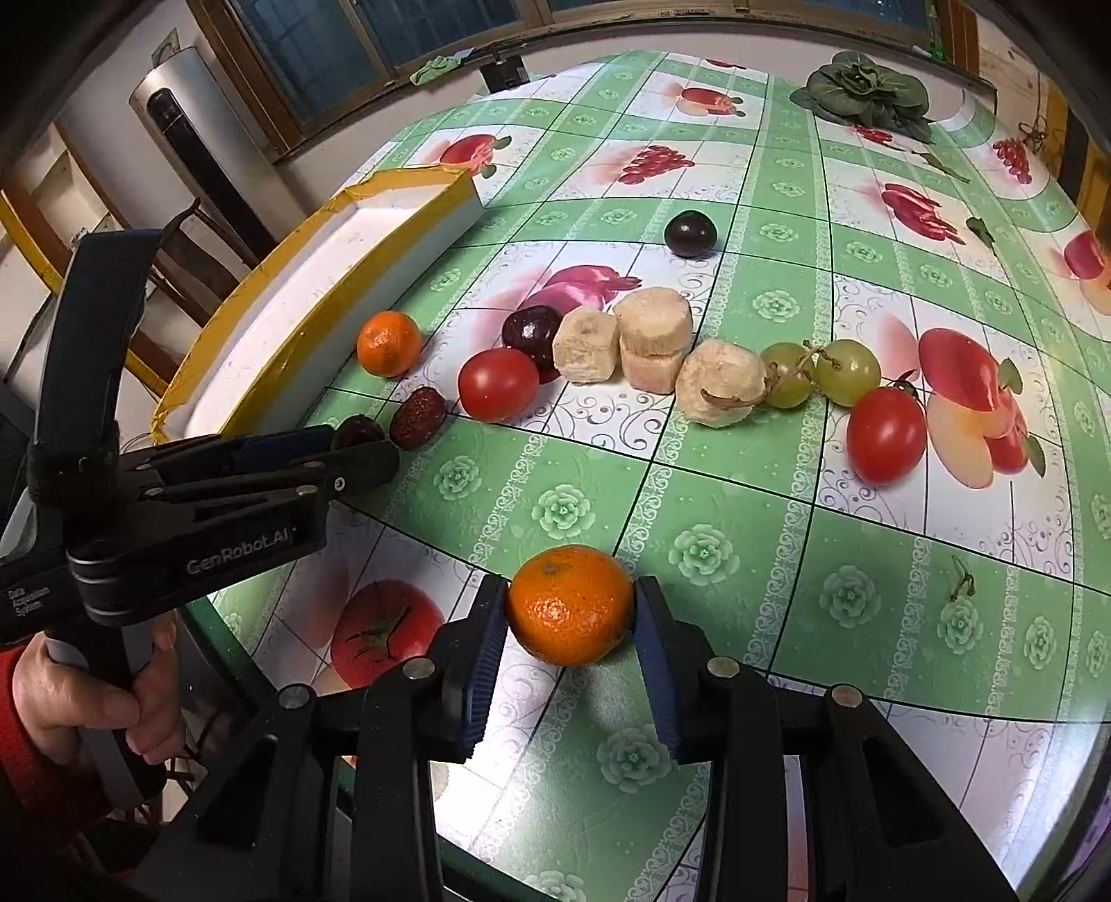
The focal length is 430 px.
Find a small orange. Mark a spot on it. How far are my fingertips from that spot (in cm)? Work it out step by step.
Where the fingertips would meet: at (570, 595), depth ≈ 12.9 cm
Small orange: at (569, 603), depth ≈ 10.3 cm
Ahead = object depth − fingertip depth = 10.3 − 12.9 = -2.6 cm
Right of the fingertips ≈ 0.0 cm
Down from the fingertips ≈ -0.5 cm
Distance = √(ahead² + right² + down²) = √((-2.6)² + 0.0² + (-0.5)²) = 2.6 cm
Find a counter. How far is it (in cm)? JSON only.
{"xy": [868, 555], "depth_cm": 11.6}
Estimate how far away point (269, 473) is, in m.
0.12
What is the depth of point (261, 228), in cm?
122.6
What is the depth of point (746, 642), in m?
0.12
